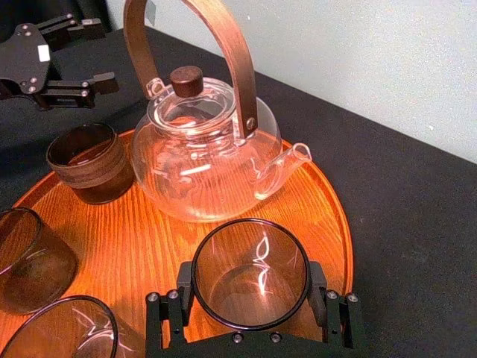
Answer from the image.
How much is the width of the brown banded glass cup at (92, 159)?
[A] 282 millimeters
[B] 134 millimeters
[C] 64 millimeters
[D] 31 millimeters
C
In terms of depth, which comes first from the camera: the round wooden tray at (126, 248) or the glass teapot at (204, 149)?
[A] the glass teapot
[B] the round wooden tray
A
